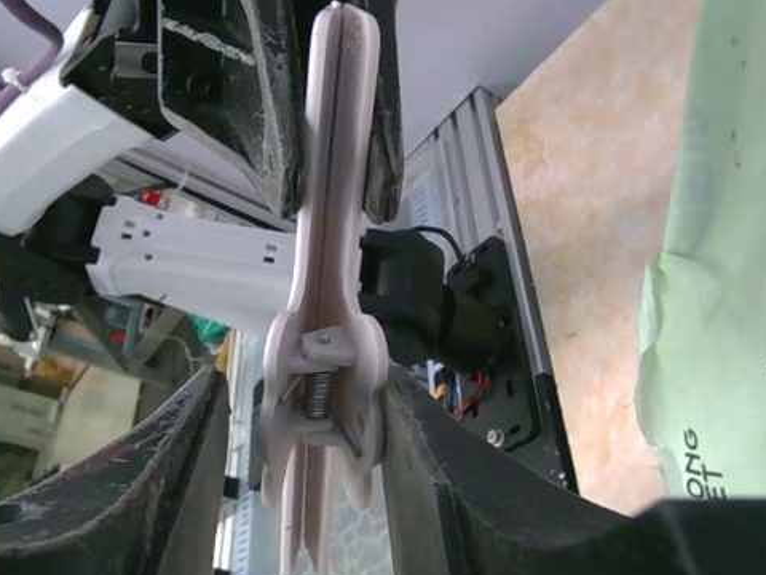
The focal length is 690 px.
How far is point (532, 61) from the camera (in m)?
0.735
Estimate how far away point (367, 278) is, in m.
0.512
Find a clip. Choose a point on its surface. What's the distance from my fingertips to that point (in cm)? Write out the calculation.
Where the fingertips would meet: pixel (307, 378), depth ≈ 14.9 cm
Clip: pixel (327, 214), depth ≈ 12.9 cm
Ahead = object depth − fingertip depth = 12.9 − 14.9 = -2.0 cm
Right of the fingertips ≈ 0.4 cm
Down from the fingertips ≈ -3.3 cm
Straight-line distance = √(ahead² + right² + down²) = √((-2.0)² + 0.4² + (-3.3)²) = 3.9 cm
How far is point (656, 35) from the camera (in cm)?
55.0
